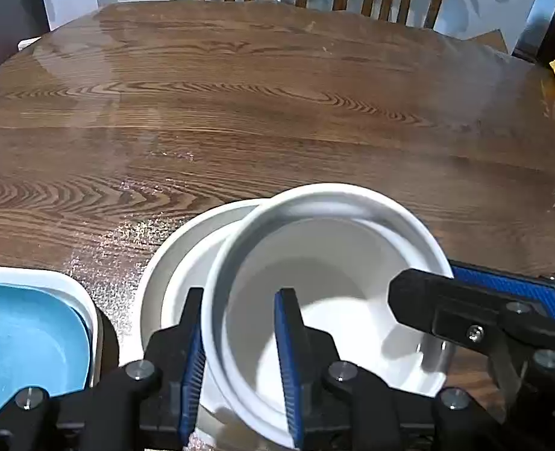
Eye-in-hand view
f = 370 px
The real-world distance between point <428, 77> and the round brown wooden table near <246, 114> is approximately 11 inches.
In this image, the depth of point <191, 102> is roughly 14 inches.
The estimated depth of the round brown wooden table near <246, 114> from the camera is 14 inches.
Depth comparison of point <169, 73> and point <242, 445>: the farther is point <169, 73>.
